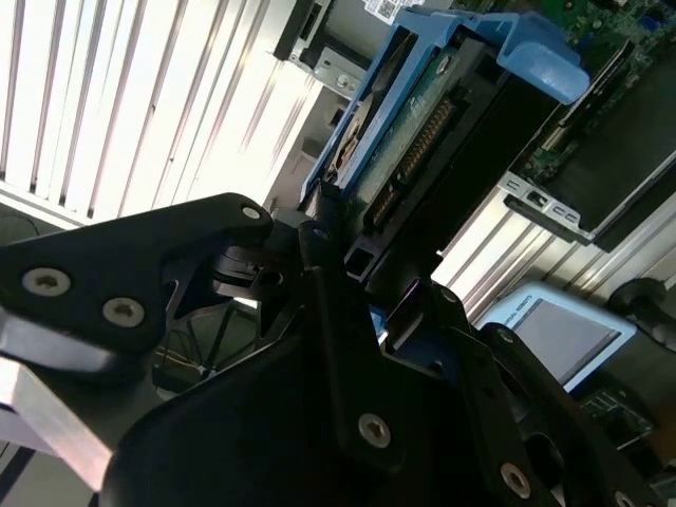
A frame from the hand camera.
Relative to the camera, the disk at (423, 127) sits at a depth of 118 millimeters.
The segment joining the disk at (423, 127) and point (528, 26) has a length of 34 millimeters.
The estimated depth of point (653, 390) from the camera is 1926 millimeters.
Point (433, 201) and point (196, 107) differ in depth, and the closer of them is point (433, 201).
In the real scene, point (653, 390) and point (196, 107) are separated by 2321 millimeters, point to point.
